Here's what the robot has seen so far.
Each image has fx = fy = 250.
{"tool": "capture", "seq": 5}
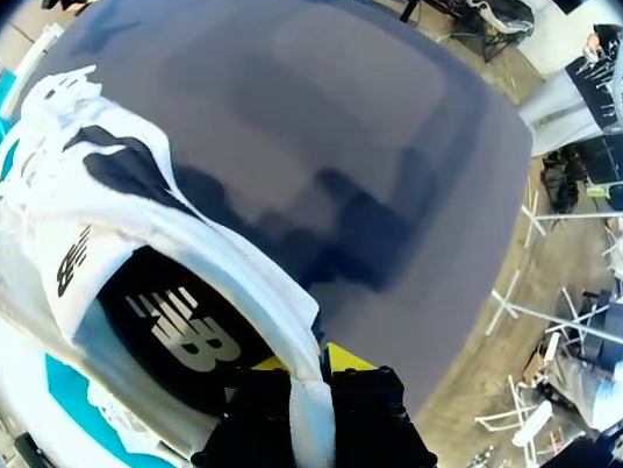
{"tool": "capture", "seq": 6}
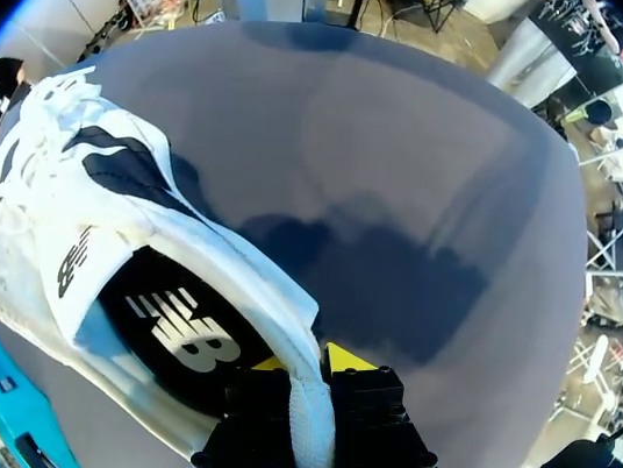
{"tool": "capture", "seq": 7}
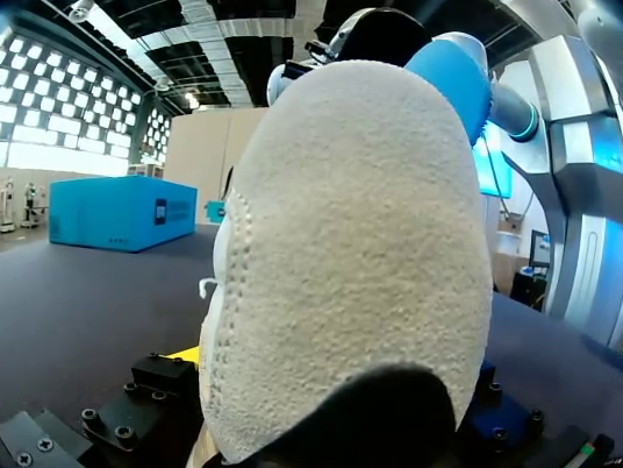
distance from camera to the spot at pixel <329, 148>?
5.4 centimetres
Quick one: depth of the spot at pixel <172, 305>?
19.8 centimetres
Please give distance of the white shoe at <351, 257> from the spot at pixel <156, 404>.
6.8 centimetres
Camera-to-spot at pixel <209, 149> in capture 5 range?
32.3 centimetres
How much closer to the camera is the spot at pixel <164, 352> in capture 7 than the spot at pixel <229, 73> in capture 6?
10.4 centimetres
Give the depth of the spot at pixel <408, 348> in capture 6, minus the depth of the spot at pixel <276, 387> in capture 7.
16.7 centimetres
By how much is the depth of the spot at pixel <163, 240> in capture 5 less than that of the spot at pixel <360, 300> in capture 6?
13.6 centimetres
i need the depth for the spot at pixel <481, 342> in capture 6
21.7 centimetres
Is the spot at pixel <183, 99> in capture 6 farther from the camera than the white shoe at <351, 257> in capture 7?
yes
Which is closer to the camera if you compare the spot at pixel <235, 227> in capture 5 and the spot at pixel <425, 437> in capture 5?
the spot at pixel <235, 227> in capture 5
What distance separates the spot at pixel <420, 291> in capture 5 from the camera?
33.8 centimetres
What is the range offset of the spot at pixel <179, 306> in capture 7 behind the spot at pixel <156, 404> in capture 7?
15.2 centimetres
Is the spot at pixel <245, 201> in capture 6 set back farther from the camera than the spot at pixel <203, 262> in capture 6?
yes
